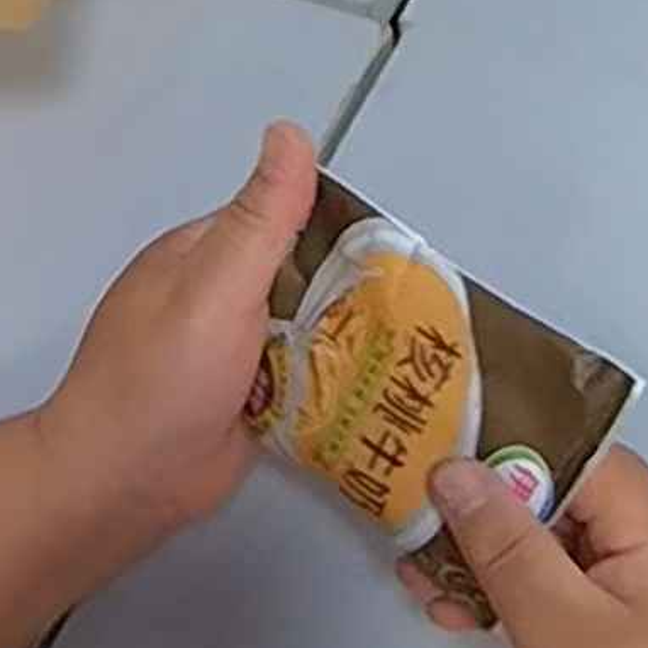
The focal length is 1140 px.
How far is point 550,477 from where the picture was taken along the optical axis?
1.046ft

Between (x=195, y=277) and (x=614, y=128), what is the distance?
247mm

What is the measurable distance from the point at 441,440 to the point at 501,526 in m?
0.031

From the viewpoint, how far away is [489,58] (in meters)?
0.534

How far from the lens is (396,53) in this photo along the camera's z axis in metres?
0.540

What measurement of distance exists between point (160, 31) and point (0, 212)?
0.119 meters

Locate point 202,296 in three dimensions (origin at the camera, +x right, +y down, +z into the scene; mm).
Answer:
(-36, -8, 343)

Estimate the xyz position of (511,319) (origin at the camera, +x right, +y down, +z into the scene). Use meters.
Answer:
(0.053, -0.001, 0.317)

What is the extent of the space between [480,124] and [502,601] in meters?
0.269

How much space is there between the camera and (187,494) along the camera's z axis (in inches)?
14.53

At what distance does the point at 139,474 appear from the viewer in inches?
13.84

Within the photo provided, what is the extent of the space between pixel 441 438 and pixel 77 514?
0.114 m

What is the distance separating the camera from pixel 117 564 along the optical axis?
0.376 metres

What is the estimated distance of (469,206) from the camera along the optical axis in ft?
1.628

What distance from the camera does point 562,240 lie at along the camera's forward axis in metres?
0.484

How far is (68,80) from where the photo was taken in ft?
1.803

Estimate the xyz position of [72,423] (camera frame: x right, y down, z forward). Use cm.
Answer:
(-7.4, 3.0, 34.6)
